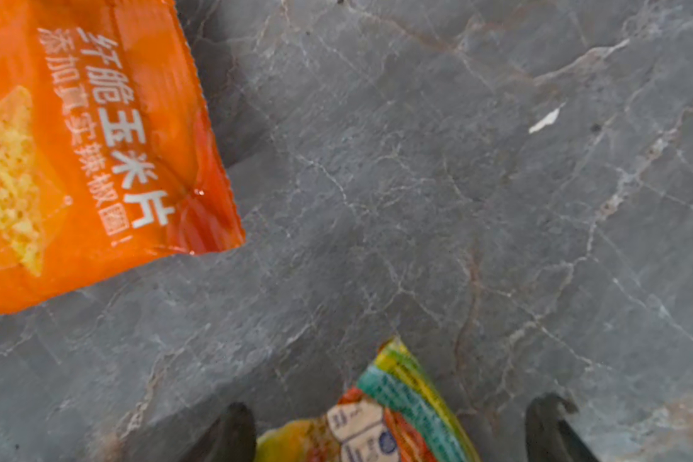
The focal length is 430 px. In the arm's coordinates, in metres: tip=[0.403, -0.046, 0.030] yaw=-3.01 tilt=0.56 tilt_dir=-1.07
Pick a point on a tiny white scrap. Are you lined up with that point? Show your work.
Tiny white scrap: pixel (544, 120)
Going straight down, the gripper lands at: (380, 428)
Gap right in the image ≈ 0.038 m
Gap up in the image ≈ 0.067 m
Image right, in the arm's axes = (cos(yaw), sin(yaw)) = (cos(-3.01), sin(-3.01)) = (-0.991, -0.131)
Image up, in the arm's axes = (-sin(yaw), cos(yaw)) = (0.131, -0.991)
Move = gap right × image right + gap up × image up = 0.038 × (-0.991, -0.131) + 0.067 × (0.131, -0.991) = (-0.029, -0.071) m
Target = tip + move = (0.403, -0.046) + (-0.029, -0.071) = (0.374, -0.117) m
Length of the move = √((-0.029)² + (-0.071)²) = 0.077 m
Lined up (within 0.02 m)? 0.077 ≥ 0.02, so no
